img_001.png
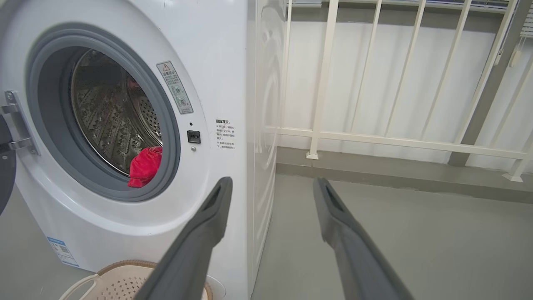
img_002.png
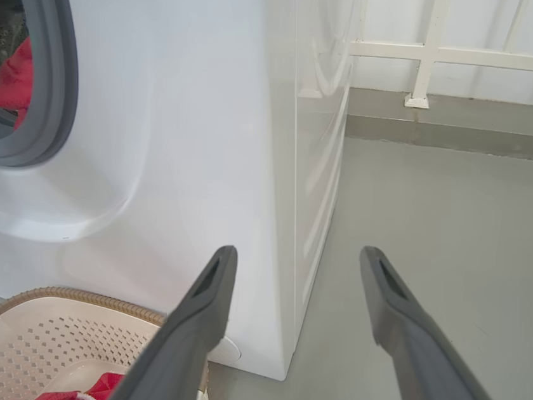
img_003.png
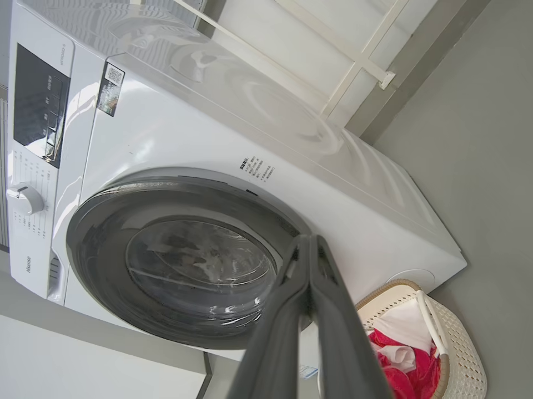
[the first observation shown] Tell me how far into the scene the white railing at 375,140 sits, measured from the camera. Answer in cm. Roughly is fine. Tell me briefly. Somewhere near 119 cm.
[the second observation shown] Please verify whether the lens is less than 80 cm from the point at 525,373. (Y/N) Y
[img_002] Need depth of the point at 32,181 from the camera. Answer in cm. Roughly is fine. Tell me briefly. 32 cm from the camera.
